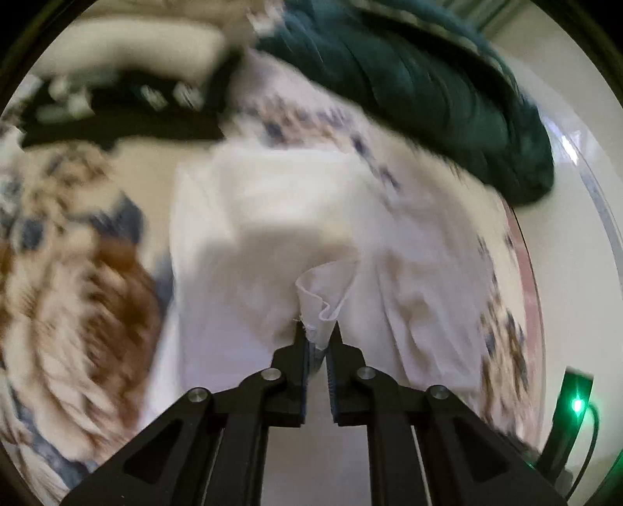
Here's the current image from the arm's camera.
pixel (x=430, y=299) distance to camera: 9 in
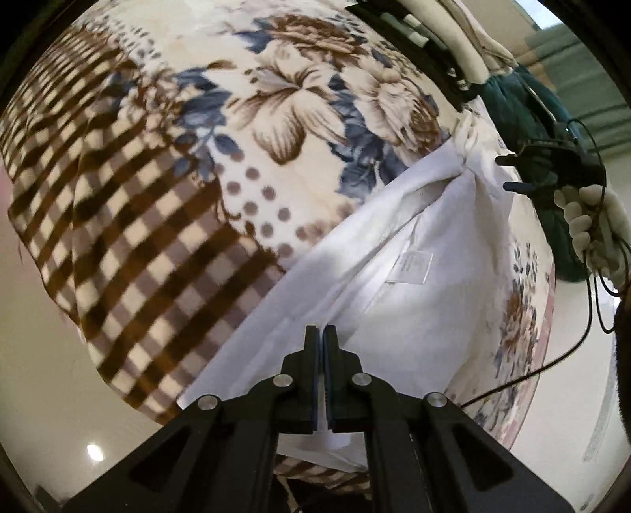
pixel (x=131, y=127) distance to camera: 5 in
